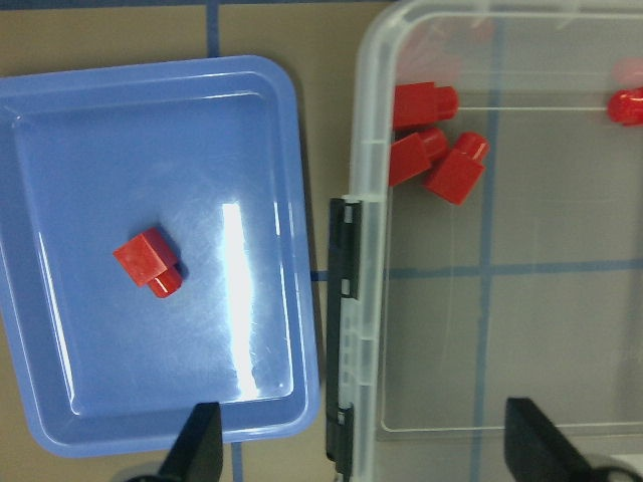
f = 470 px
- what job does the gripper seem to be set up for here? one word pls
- Transferring
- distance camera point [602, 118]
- 405mm from the camera.
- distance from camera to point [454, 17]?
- Close to 230mm.
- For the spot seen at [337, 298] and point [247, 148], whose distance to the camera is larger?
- Point [247, 148] is farther.
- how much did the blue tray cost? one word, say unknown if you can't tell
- Unknown
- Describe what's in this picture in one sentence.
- A top-down view past two dark gripper fingers shows a blue tray holding one red block, next to a clear plastic bin with several more red blocks, on a tan surface with blue lines.
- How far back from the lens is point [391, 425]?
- 456mm.
